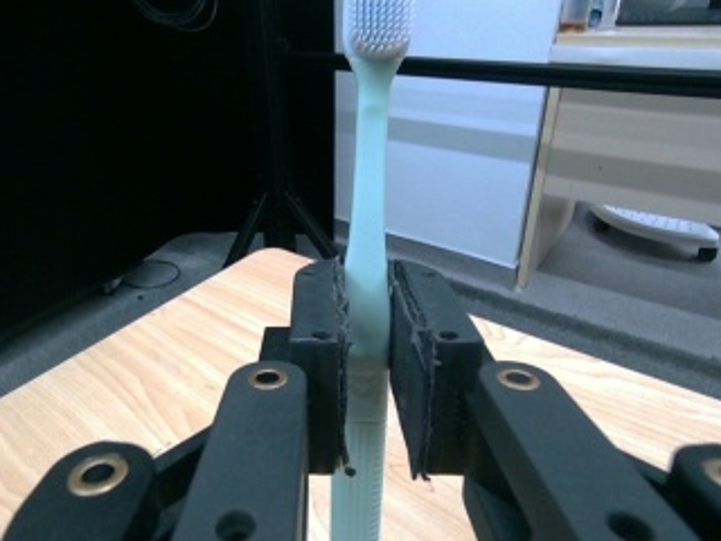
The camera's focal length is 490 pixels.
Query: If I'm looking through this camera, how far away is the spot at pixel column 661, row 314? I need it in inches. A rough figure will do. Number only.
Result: 57
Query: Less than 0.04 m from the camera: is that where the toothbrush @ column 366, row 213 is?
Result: No
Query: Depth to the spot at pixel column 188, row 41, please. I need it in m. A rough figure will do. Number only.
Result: 1.35
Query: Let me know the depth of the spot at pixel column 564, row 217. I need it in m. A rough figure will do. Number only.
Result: 1.79
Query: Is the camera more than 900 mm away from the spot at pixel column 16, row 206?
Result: Yes
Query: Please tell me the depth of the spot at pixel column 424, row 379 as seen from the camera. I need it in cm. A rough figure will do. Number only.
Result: 8
